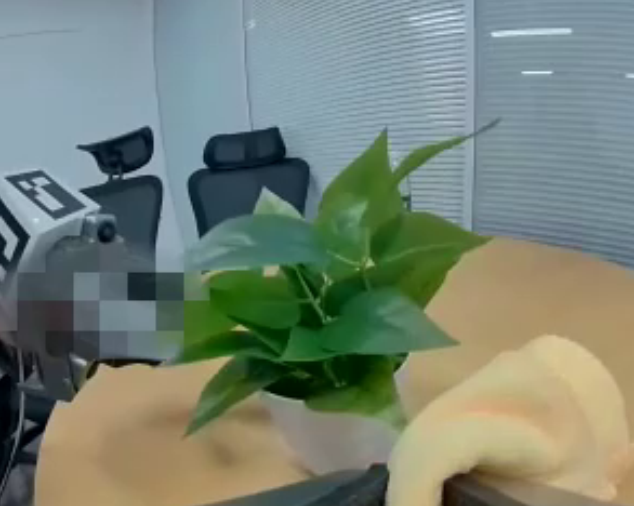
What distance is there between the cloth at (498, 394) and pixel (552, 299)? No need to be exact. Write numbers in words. Forty-six centimetres.
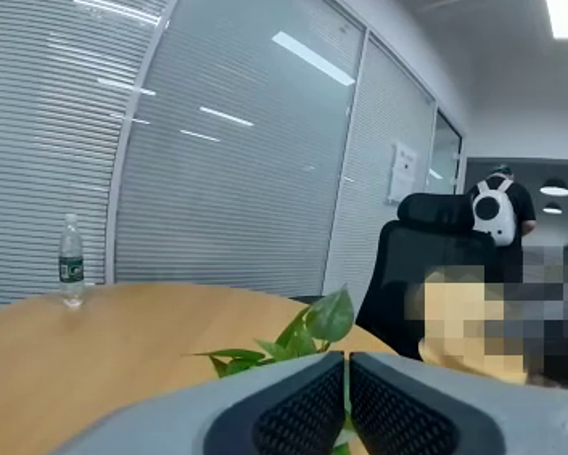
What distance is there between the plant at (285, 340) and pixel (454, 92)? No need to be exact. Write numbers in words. Three hundred twenty-nine centimetres.
